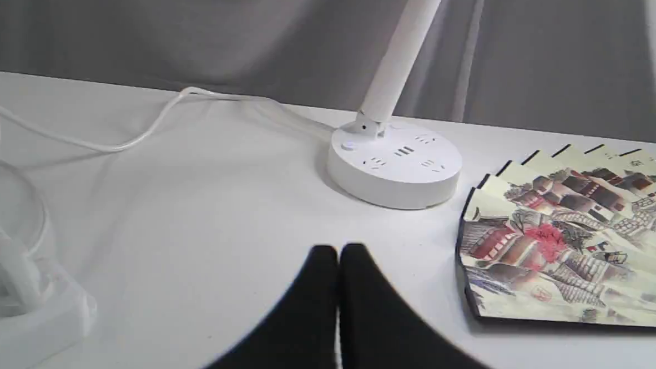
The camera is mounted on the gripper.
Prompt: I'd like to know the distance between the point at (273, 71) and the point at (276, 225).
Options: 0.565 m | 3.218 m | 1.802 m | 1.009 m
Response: 1.009 m

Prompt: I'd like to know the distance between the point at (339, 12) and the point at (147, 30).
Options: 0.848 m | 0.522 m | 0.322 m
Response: 0.522 m

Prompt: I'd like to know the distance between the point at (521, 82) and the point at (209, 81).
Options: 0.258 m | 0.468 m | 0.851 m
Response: 0.851 m

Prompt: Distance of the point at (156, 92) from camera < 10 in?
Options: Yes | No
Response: No

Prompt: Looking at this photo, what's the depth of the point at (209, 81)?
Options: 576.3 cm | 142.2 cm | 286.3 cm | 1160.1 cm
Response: 142.2 cm

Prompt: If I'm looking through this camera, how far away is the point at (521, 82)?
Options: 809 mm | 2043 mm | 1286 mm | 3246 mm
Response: 1286 mm

